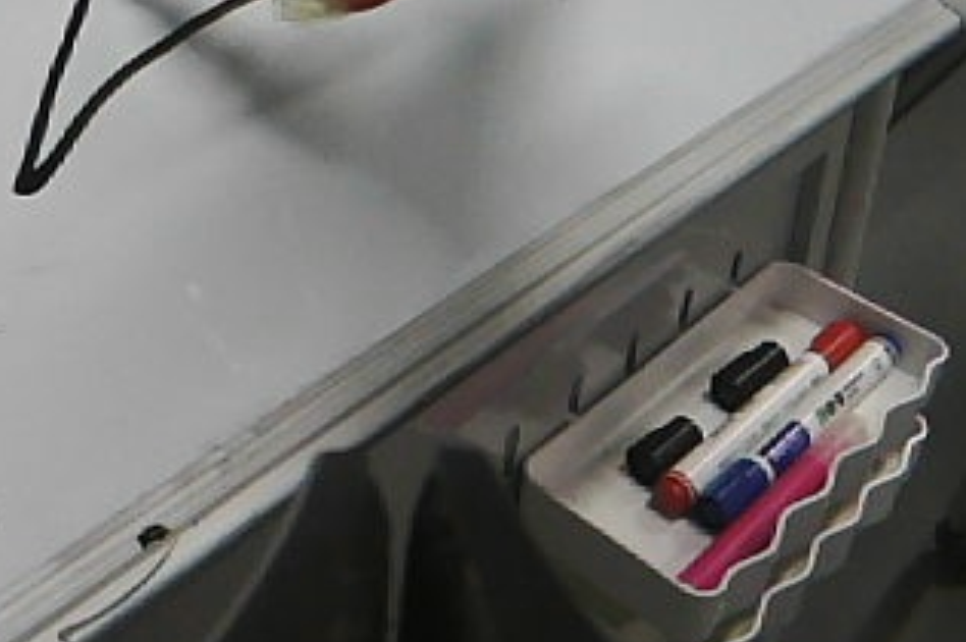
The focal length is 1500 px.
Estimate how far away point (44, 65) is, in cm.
36.0
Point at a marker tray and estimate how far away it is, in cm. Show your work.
Location: (619, 551)
Edges: (651, 360), (843, 553)
Size in the image = sqrt((843 - 651)^2 + (553 - 360)^2) = 272 px
True size: about 10.7 cm
Distance = focal length * true size / size in the image = 1500 * 10.7 / 272 = 59.0 cm
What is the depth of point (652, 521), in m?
0.579
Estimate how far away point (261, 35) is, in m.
0.400
